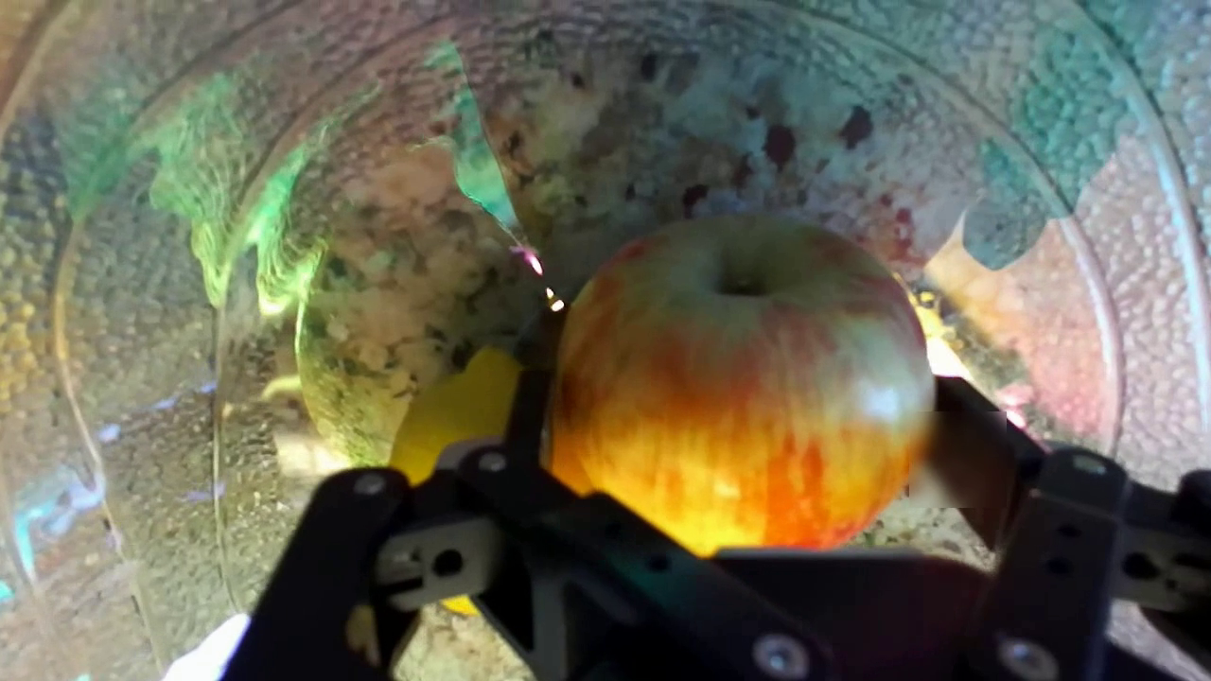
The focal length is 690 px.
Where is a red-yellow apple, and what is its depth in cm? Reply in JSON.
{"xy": [743, 378], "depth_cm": 12.7}
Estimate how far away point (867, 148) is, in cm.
18.9
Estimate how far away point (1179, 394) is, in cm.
16.1
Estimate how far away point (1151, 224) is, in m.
0.15
